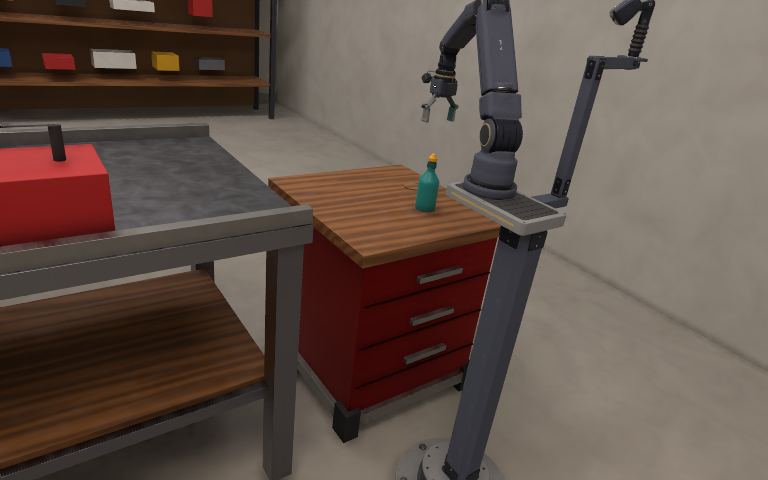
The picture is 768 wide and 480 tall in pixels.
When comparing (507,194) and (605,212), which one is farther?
(605,212)

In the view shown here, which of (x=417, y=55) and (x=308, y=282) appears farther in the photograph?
(x=417, y=55)

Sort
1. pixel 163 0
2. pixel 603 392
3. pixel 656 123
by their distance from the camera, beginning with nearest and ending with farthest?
pixel 603 392 → pixel 656 123 → pixel 163 0

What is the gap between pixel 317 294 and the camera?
1767 mm

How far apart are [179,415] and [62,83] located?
4.279 m

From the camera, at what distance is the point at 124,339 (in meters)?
1.526

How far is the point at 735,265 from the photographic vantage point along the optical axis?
246.4cm

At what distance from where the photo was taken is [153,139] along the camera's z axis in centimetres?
168.0

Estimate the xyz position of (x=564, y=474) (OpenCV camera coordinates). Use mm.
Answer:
(618, 803, 1738)

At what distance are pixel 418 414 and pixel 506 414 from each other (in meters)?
0.349

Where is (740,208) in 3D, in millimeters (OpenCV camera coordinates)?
(1691, -149, 2407)

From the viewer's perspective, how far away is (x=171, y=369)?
143.6cm

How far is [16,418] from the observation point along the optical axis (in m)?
1.226

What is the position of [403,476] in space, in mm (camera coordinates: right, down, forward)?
(62, 746, 1601)

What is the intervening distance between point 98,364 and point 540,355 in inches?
69.97

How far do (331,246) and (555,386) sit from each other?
47.05 inches

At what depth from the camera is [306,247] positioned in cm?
177.8

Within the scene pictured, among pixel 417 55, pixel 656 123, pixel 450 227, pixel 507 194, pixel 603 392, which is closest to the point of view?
pixel 507 194

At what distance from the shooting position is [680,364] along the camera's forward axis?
239.2 centimetres

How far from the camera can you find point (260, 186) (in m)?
1.414

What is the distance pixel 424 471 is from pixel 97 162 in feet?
4.039

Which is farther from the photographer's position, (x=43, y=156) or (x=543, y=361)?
(x=543, y=361)

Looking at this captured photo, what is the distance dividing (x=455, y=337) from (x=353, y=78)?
362.9 cm
